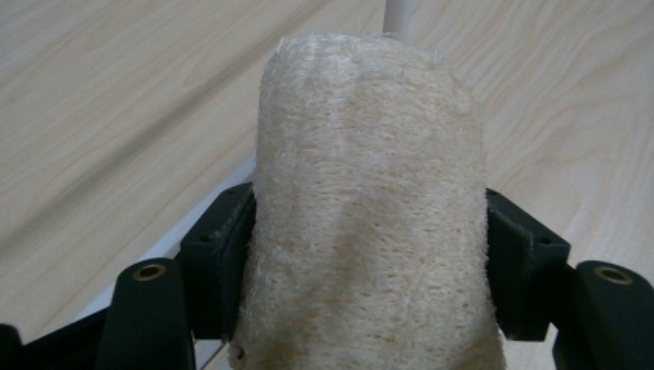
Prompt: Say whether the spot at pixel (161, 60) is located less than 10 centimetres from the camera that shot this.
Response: No

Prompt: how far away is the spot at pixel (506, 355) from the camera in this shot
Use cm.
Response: 11 centimetres

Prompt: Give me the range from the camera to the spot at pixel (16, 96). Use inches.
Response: 7 inches

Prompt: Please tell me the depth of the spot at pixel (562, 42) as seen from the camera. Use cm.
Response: 19 centimetres

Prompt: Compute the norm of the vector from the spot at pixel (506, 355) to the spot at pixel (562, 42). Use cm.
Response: 17 centimetres

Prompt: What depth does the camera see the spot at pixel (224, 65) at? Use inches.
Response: 7 inches

